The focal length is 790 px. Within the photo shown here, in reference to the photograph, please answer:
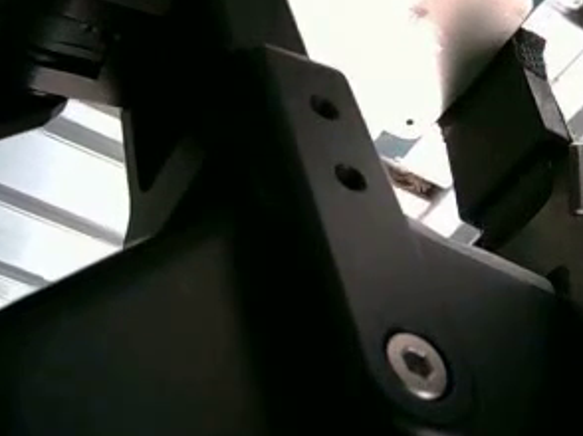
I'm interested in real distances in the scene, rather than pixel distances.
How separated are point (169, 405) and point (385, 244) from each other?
1.05 inches

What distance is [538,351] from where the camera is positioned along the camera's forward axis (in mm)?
91

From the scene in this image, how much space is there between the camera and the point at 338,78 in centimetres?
9.8

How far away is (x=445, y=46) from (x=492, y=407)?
91mm

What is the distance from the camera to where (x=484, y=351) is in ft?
0.284

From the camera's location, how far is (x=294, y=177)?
8.0 cm

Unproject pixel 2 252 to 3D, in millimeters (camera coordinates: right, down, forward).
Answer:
(-102, 12, 285)

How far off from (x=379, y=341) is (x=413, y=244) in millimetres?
16

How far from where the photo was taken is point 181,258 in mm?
78

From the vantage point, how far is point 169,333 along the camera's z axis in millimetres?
70

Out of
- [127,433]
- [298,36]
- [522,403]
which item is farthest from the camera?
[298,36]

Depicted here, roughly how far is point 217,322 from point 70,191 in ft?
0.667

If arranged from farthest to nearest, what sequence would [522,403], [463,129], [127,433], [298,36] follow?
[463,129] > [298,36] > [522,403] > [127,433]

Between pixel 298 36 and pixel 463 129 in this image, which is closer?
pixel 298 36

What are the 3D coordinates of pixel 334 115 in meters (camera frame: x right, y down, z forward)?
(0.005, -0.012, 0.092)

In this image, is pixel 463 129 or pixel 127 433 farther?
pixel 463 129

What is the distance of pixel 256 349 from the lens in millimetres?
73

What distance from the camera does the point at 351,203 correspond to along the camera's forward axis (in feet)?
0.265

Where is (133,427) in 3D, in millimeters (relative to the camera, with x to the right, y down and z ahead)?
(-12, 16, 63)

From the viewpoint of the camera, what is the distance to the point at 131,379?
0.066 meters

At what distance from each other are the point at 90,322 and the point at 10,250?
0.758ft

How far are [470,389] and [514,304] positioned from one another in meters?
0.027
